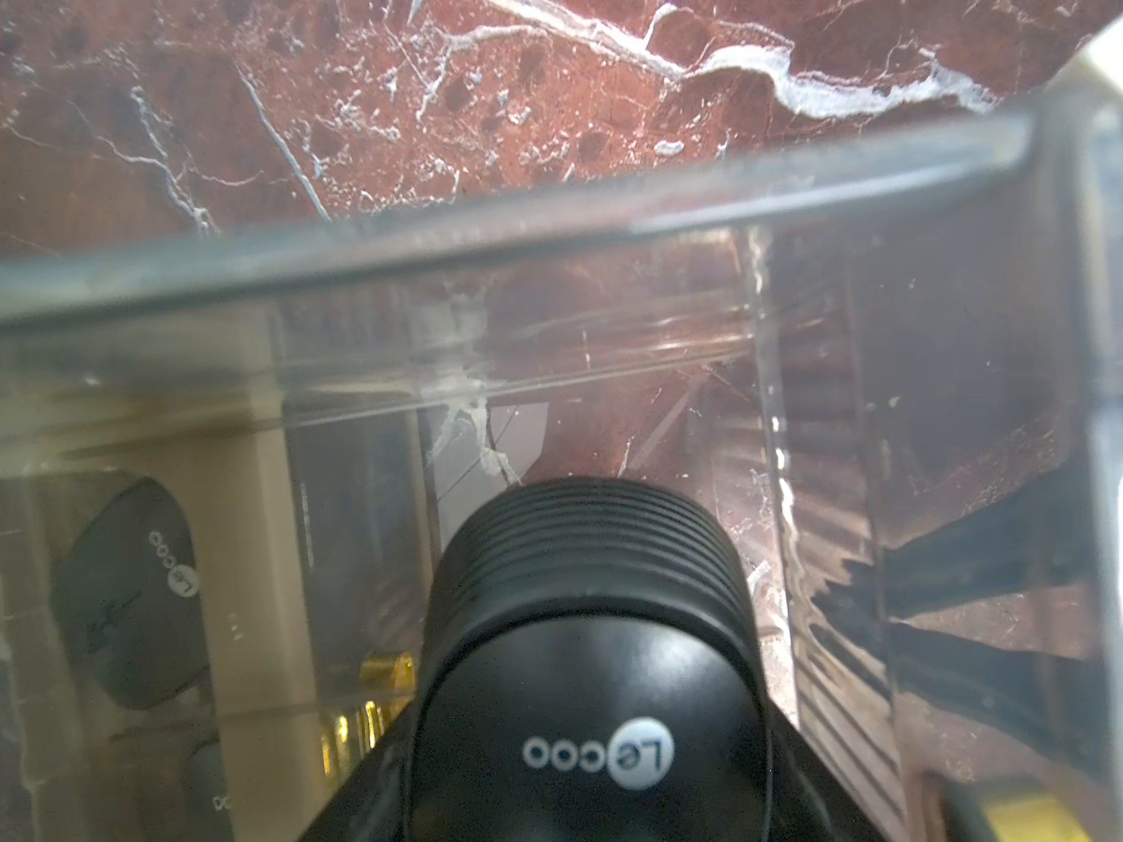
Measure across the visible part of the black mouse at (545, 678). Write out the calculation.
Physical size ~ 4.9 cm
Edges: (419, 678), (762, 678)
Apparent size = 762 - 419 = 343 px
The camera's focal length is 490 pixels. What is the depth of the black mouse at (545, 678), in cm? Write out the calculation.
Distance from the camera = focal length * physical size / apparent size = 490 * 4.9 / 343 = 7.0 cm
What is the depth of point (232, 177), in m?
0.188
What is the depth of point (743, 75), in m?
0.173
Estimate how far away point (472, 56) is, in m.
0.179
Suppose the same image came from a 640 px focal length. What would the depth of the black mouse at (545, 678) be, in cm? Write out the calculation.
Distance from the camera = focal length * physical size / apparent size = 640 * 4.9 / 343 = 9.1 cm
